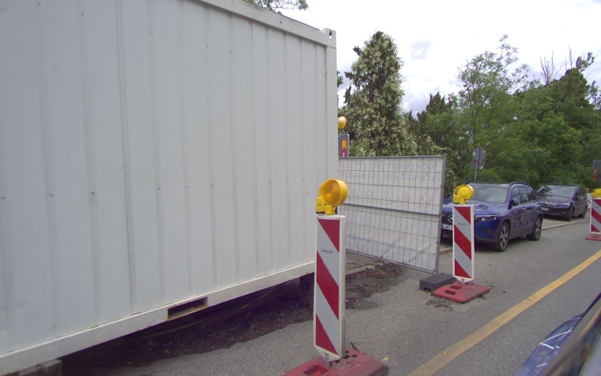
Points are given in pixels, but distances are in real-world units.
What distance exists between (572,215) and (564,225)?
3.07 meters

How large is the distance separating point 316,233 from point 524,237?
6880 millimetres

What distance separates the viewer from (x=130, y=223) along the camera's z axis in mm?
2419

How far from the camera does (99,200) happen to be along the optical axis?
228cm

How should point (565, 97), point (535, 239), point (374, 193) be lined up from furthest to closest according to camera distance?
point (565, 97) → point (535, 239) → point (374, 193)

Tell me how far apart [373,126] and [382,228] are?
31.9ft

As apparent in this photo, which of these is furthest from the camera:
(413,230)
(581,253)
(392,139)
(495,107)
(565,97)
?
(565,97)

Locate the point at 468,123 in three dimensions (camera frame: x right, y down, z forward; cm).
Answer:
(978, -357, 1859)

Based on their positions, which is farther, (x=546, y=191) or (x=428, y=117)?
(x=428, y=117)

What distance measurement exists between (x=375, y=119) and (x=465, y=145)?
25.6 ft

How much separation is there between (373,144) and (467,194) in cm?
558

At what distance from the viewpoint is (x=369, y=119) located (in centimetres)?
1518

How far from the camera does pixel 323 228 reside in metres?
6.86

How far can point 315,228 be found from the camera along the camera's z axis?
6985mm

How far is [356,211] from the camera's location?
246 inches

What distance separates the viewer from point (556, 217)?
15.3 meters

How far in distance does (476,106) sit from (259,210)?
19.9 meters

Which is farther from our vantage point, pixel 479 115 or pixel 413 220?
pixel 479 115

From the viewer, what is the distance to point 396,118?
50.1 ft

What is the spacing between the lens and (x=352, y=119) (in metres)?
16.0

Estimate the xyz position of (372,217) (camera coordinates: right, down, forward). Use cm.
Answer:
(135, 53, 597)

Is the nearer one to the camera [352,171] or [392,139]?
[352,171]

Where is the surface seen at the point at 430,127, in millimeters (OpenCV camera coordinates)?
(8661, -3849, 21195)
